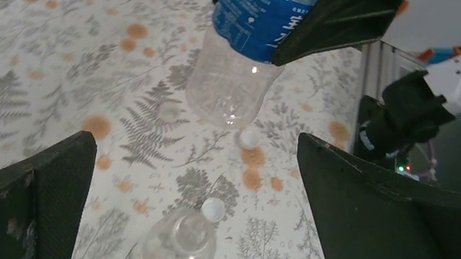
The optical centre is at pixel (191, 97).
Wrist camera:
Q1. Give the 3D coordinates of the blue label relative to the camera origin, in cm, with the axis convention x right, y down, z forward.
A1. (3.8, -4.7, 19.3)

